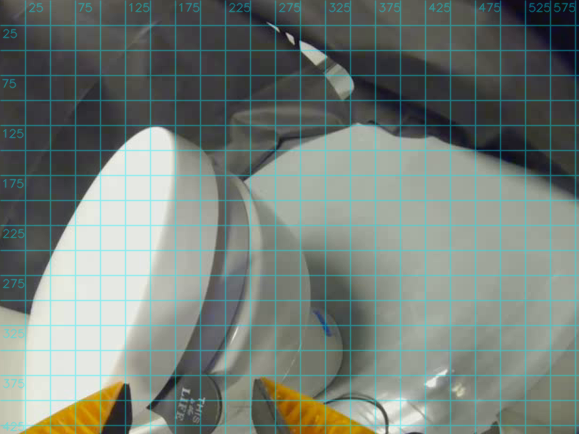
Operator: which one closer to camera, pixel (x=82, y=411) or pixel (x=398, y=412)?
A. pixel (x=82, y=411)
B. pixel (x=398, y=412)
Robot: A. pixel (x=82, y=411)
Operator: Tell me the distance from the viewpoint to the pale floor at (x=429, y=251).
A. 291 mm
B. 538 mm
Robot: B. 538 mm
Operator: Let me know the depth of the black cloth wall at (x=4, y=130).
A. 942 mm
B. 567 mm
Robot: B. 567 mm
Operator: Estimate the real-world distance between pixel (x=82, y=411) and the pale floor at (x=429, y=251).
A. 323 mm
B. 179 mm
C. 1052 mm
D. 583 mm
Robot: D. 583 mm
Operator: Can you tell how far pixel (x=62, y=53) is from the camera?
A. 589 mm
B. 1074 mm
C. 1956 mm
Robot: A. 589 mm
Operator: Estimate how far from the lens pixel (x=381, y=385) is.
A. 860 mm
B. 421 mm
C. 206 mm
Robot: B. 421 mm
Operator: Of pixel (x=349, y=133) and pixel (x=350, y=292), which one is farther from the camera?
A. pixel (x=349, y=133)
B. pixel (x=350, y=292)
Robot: A. pixel (x=349, y=133)
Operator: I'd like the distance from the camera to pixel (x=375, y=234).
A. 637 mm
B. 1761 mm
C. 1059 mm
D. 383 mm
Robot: A. 637 mm
